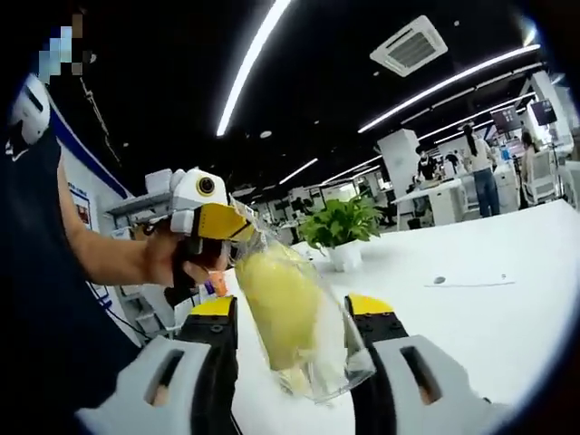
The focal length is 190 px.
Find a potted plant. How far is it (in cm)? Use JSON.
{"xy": [343, 231], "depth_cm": 75.8}
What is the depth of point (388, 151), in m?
5.03
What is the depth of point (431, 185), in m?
2.97
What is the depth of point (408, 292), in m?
0.44
